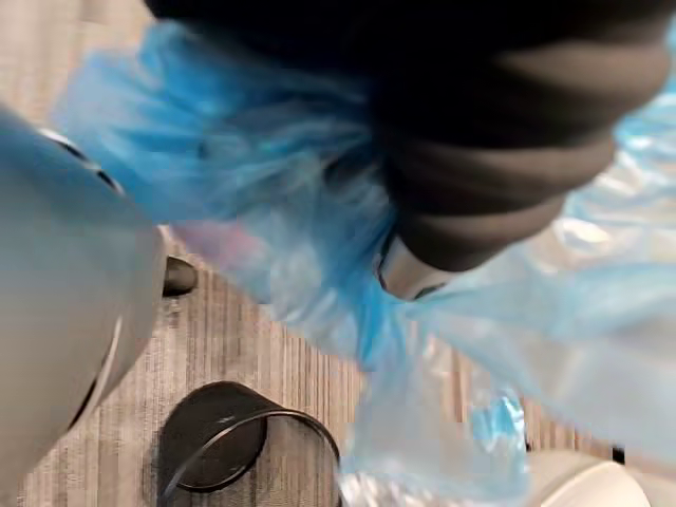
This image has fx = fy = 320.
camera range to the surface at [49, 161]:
11.2 centimeters
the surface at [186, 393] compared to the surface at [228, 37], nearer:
The surface at [228, 37]
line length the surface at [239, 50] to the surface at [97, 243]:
9.7 centimeters
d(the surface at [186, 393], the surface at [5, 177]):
54.5 centimeters
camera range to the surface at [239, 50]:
7.8 centimeters
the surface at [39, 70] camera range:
45.8 centimeters
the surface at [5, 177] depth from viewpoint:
10.0 centimeters
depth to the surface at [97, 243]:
12.6 centimeters
